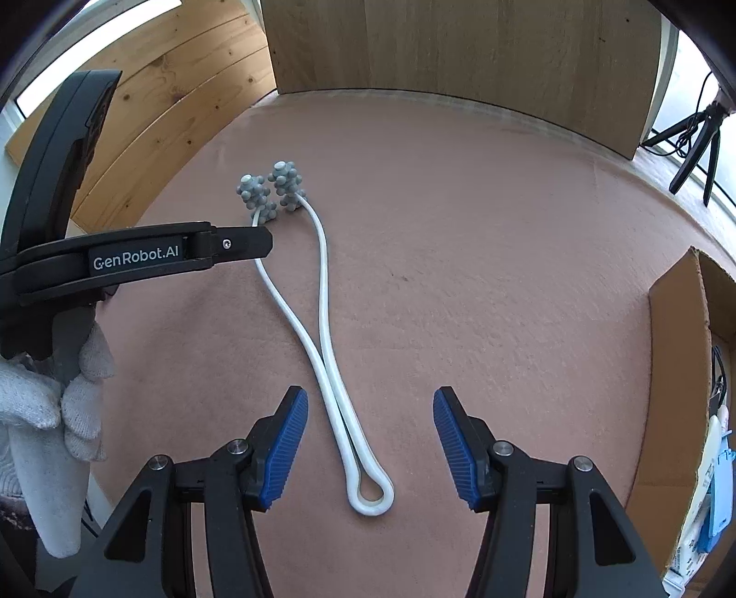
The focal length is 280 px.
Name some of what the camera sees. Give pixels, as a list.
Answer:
- brown cardboard box [676, 350]

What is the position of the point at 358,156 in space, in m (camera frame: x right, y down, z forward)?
(-0.010, -0.142, 0.220)

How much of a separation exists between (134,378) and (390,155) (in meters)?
0.284

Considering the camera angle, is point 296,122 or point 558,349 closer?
point 558,349

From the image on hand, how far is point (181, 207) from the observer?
238mm

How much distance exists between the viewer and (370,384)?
0.474 ft

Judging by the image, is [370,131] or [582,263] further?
[370,131]

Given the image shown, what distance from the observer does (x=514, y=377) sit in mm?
134

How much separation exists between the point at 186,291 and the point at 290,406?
0.156 metres

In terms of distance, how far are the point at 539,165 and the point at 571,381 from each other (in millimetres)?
189

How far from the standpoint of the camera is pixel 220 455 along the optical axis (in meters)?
0.069

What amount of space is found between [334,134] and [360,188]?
3.96 inches

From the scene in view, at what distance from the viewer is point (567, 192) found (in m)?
0.178

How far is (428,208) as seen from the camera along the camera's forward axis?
185 mm

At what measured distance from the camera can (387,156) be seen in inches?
8.47

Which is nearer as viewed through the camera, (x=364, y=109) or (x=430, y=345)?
(x=430, y=345)

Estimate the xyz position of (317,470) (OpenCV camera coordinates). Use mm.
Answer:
(-27, 78, 130)

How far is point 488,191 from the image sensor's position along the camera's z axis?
18.6 cm
